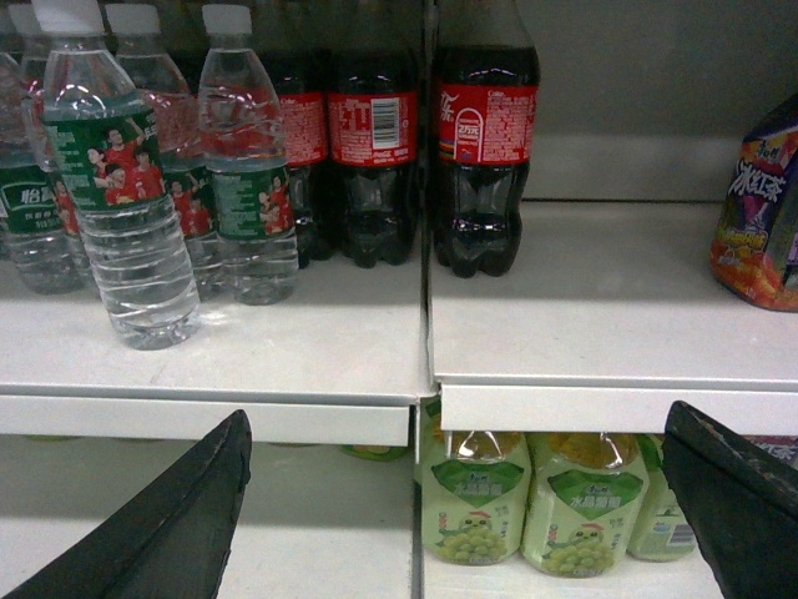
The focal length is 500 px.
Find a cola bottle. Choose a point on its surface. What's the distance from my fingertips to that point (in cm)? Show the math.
Where the fingertips would meet: pixel (451, 424), depth: about 10.1 cm
Cola bottle: pixel (491, 68), depth: about 37.6 cm
Forward = object depth - fingertip depth = 37.6 - 10.1 = 27.5 cm
Right of the fingertips: about 5.5 cm
Down from the fingertips: about -20.7 cm
Distance = sqrt(forward^2 + right^2 + down^2) = sqrt(27.5^2 + 5.5^2 + (-20.7)^2) = 34.9 cm
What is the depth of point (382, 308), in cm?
42.5
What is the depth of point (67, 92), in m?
0.286
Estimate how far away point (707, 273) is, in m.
0.459
